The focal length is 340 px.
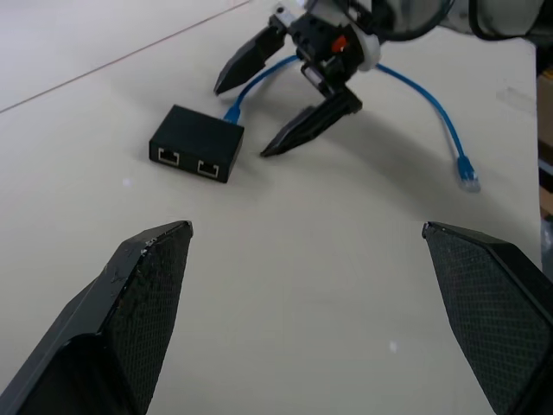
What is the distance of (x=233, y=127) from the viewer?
241 millimetres

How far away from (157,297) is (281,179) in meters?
0.167

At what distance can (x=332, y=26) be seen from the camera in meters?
0.239

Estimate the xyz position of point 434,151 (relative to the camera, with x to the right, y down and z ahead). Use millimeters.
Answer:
(144, -52, 309)

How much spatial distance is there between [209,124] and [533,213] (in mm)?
291

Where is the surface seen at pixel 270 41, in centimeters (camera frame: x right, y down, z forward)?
(-0.4, -13.6, 27.5)

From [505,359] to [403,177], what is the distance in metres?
0.222

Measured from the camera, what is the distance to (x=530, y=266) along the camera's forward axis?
2.64 inches

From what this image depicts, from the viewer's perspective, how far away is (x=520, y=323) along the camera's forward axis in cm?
6.2

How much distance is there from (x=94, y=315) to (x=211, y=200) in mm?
156

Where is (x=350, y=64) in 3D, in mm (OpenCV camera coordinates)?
(53, -103, 242)

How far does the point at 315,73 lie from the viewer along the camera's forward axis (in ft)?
0.816

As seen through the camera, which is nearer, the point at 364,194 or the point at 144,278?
the point at 144,278

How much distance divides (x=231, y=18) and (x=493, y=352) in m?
0.401

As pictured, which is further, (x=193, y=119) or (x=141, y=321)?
(x=193, y=119)

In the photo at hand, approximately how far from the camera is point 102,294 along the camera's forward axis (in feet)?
0.202

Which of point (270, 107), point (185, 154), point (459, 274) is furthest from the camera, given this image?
point (270, 107)

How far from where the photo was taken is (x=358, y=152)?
0.893ft

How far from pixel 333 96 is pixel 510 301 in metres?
0.203

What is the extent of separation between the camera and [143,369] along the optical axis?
0.068m

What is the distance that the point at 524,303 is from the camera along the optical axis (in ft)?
0.202

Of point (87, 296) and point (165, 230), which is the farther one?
point (165, 230)

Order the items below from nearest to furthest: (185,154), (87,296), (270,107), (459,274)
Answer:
(87,296), (459,274), (185,154), (270,107)
